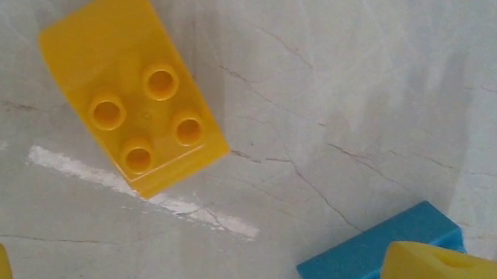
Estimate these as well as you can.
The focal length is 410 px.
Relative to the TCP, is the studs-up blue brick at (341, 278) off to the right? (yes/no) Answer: Yes.
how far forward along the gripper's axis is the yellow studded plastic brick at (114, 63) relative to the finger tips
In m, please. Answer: ~0.032 meters.
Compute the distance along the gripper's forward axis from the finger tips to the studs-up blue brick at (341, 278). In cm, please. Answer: ~4.5 centimeters.
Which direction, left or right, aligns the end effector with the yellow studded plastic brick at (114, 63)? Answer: Left.
